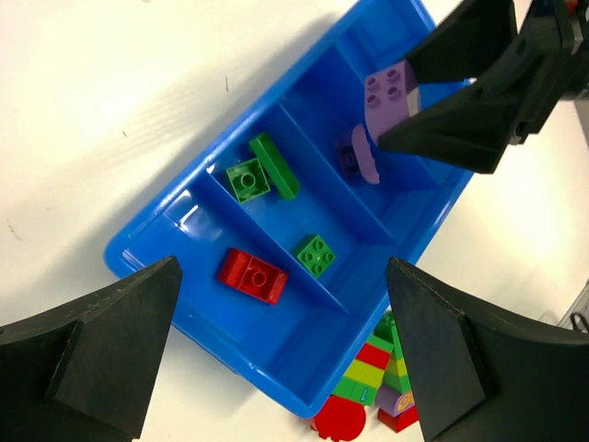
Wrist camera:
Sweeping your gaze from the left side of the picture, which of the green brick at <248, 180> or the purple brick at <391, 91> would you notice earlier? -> the green brick
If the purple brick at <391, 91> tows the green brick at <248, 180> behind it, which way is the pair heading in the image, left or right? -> right
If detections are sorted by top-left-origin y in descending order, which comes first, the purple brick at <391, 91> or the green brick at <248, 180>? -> the green brick
